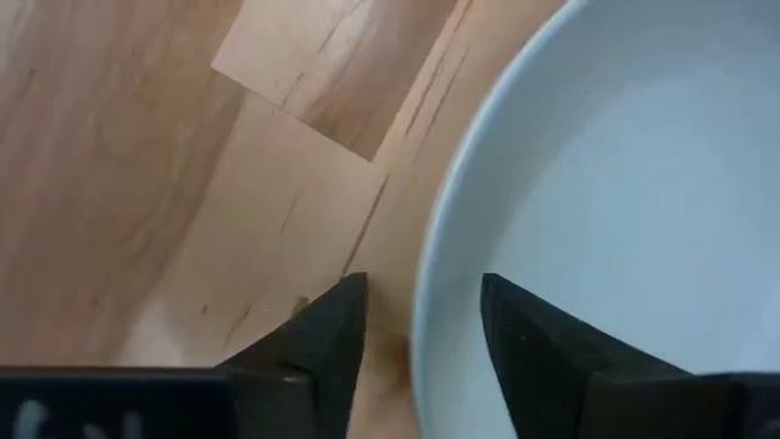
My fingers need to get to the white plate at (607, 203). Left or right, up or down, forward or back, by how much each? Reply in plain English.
To land the fingertips on the white plate, translate the gripper 5.3cm right, 2.1cm up and 1.5cm forward.

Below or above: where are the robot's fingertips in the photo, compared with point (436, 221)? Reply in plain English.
In the photo, the robot's fingertips are below point (436, 221).

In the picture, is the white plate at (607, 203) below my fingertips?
No.

